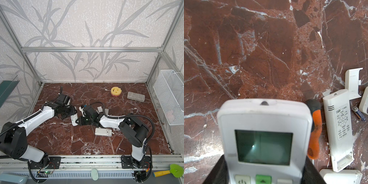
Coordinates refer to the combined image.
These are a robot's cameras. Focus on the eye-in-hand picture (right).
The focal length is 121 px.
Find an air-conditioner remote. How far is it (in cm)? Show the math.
Position in the image: (263, 128)
Edges: (223, 150), (307, 150)
Span in pixels = 307 - 223 = 84 px
Physical span ≈ 5.3 cm
Depth = focal length × physical span / span in pixels = 121 × 5.3 / 84 = 7.6 cm
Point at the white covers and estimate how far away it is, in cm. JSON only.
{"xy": [367, 100], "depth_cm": 26.2}
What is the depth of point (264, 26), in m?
0.169
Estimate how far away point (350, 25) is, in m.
0.225
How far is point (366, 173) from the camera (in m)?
0.315
